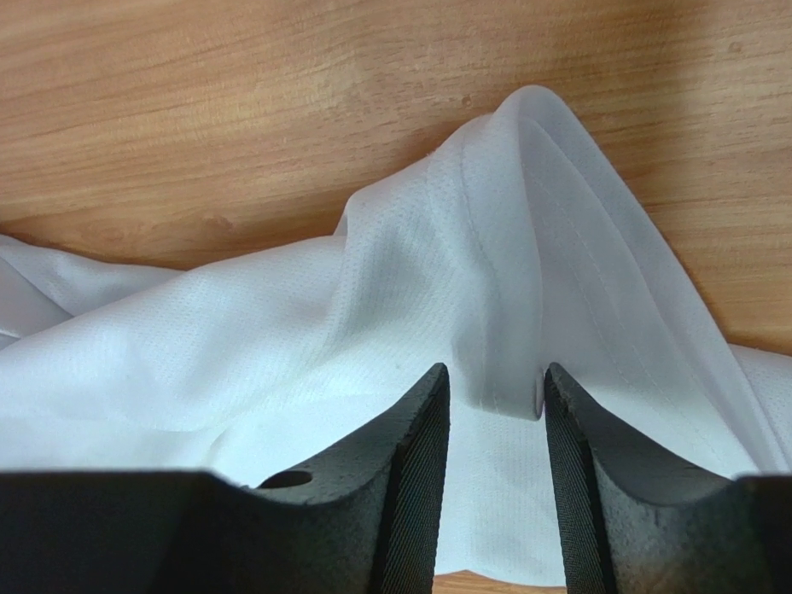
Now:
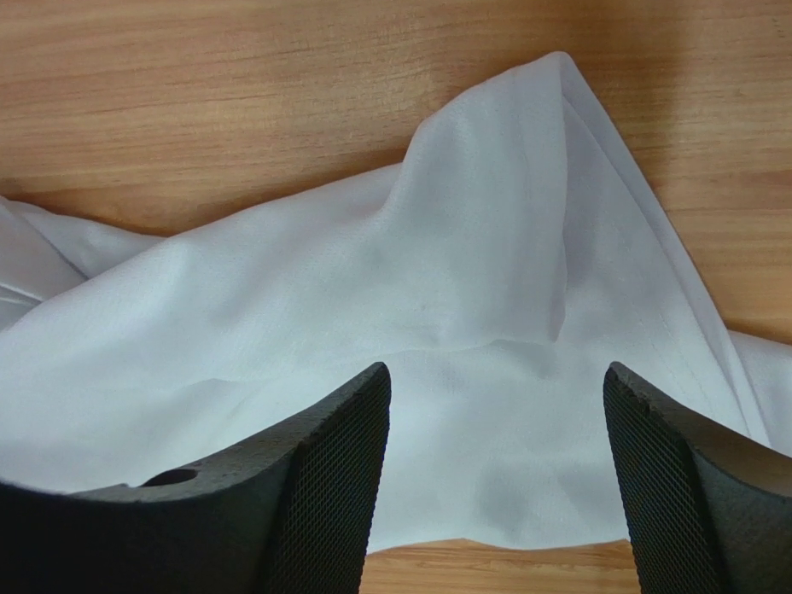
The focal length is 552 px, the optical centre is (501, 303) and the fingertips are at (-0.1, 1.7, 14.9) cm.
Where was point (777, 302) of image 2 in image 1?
out of view
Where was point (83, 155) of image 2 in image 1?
[37, 181]
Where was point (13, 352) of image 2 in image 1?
out of view
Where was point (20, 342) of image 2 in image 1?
[4, 378]
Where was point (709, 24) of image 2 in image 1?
out of view
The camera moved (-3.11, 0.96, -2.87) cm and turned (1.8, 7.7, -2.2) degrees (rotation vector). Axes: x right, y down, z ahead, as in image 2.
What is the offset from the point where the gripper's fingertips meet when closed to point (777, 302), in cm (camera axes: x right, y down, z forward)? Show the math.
Same point in image 1: out of view, so can't triangulate
Estimated depth ≈ 18.7 cm
Right of the camera = (x − centre x) × depth / focal length = (777 − 501) × 18.7 / 552 = 9.3 cm
Down from the camera = (y − centre y) × depth / focal length = (302 − 303) × 18.7 / 552 = 0.0 cm
Offset = (right, down, depth) − fingertips = (9.3, 0.0, 18.7) − (-0.1, 1.7, 14.9) = (9.4, -1.7, 3.8) cm
Between the fingers? no
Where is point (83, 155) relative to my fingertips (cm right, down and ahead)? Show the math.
Same point in image 1: (37, 181)
Lens distortion: small
Corrected for the turn = (37, 181) rotated by (-1.8, -7.7, 2.2) degrees = (-96, 162)
Disparity in x = -96 − 83 = -179 px
Pixels from centre = -96 − 501 = -597 px
Depth = (focal length × move right − pixels from centre × move ahead) / disparity = (552 × (-3.11) − (-597) × (-2.87)) / (-179) = (-1716.72 − 1713.39) / (-179) = -3430.11 / (-179) = 19.2 cm
Right of the camera ≈ -14.8 cm
Down from the camera ≈ -5.2 cm
Offset = (right, down, depth) − fingertips = (-14.8, -5.2, 19.2) − (-0.1, 1.7, 14.9) = (-14.7, -6.9, 4.3) cm
Between the fingers? no
